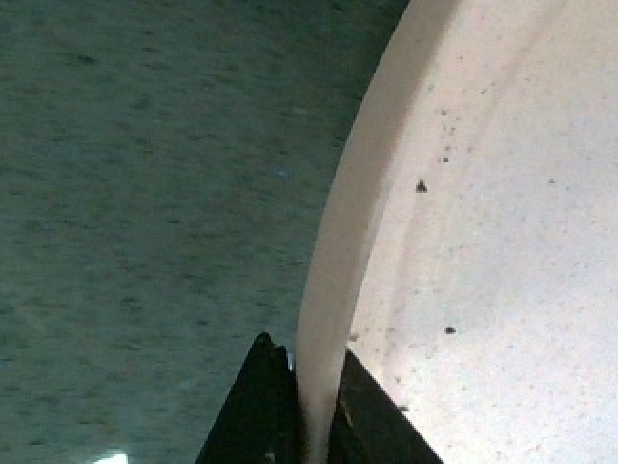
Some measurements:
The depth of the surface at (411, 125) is 0.082 meters.
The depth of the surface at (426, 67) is 0.081 meters.
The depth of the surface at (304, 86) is 0.263 meters.
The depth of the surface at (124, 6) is 0.227 meters.
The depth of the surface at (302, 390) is 0.089 meters.
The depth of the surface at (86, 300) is 0.230 meters.
